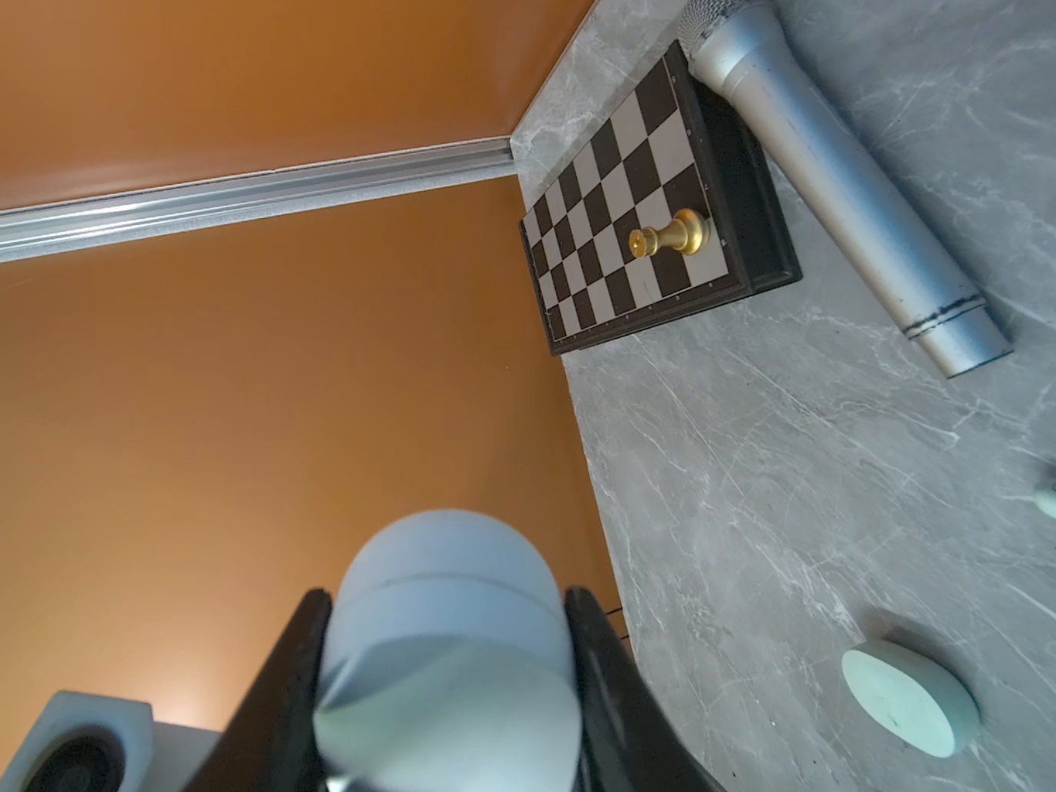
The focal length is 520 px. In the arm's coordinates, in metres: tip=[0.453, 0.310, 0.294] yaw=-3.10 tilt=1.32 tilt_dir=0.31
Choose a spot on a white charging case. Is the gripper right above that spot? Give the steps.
White charging case: at (449, 643)
Going straight down, the gripper lands: right of the picture
Gap right in the picture ≈ 0.011 m (measured parallel to the ground, though from here the point appears left of the landing spot)
Gap up in the picture ≈ 0.022 m
Picture right, in the arm's axes = (cos(yaw), sin(yaw)) = (cos(-3.10), sin(-3.10)) = (-0.999, -0.042)
Picture up, in the arm's axes = (-sin(yaw), cos(yaw)) = (0.042, -0.999)
Move = gap right · picture right + gap up · picture up = 0.011 · (-0.999, -0.042) + 0.022 · (0.042, -0.999) = (-0.010, -0.022) m
New position = tip + move = (0.453, 0.310) + (-0.010, -0.022) = (0.443, 0.288) m
Distance to move = √((-0.010)² + (-0.022)²) = 0.024 m
Lined up (within 0.02 m)? 0.024 ≥ 0.02, so no
